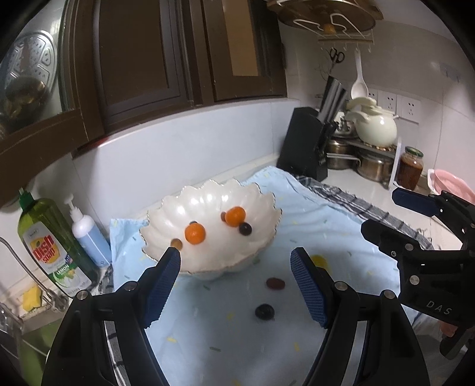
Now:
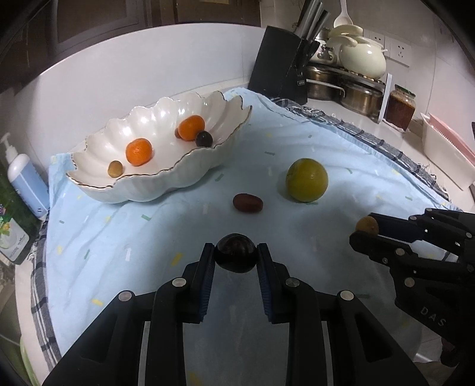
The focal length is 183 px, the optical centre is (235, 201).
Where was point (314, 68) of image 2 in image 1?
[334, 142]
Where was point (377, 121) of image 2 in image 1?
[388, 187]
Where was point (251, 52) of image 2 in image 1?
[280, 127]
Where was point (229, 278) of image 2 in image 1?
[261, 328]
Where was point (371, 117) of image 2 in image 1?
[383, 182]
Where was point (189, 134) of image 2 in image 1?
[233, 223]
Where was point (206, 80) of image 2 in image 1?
[243, 159]
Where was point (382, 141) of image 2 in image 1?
[387, 214]
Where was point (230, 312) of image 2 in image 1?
[261, 346]
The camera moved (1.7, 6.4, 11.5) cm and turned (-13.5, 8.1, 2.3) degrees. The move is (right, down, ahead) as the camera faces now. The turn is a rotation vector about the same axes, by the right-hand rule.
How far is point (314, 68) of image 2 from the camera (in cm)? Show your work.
In image 1: (334, 142)
Lens distortion: too large to triangulate
Estimated depth ~ 42.0 cm
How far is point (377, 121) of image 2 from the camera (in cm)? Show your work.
In image 1: (388, 187)
Lens distortion: too large to triangulate
Estimated depth ~ 39.5 cm
